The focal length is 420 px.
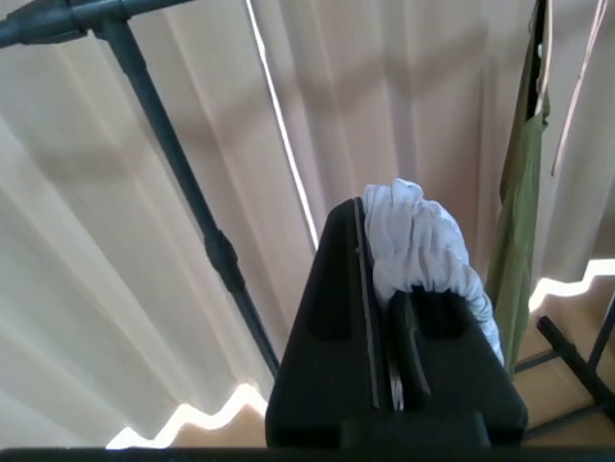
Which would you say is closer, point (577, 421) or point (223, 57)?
point (223, 57)

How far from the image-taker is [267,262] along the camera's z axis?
35.34 inches

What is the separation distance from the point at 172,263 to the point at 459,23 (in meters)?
0.70

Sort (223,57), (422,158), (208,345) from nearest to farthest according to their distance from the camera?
(223,57) < (422,158) < (208,345)

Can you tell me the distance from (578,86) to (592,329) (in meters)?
0.74

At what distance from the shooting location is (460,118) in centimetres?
78.4

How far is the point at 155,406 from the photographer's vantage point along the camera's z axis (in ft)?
3.78

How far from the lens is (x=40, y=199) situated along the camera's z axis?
2.328ft

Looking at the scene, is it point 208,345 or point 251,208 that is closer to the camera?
point 251,208

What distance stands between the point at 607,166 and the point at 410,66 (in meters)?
0.59

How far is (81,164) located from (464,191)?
2.441ft

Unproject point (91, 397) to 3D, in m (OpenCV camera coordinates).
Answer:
(-0.531, 0.411, 1.057)

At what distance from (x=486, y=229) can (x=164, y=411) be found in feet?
3.27

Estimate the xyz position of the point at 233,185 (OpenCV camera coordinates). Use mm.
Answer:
(-131, -83, 767)

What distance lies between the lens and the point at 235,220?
81.7 centimetres

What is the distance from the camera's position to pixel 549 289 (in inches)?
46.86

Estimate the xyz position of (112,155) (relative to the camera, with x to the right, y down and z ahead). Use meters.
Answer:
(-0.316, -0.122, 0.697)

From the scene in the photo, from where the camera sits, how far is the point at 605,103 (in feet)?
2.65

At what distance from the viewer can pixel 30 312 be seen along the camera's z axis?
85.2 centimetres

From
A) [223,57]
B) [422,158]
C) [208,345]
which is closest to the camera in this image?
[223,57]

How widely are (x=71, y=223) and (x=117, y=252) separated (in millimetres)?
96

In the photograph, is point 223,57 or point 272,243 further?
point 272,243

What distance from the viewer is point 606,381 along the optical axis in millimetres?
1018
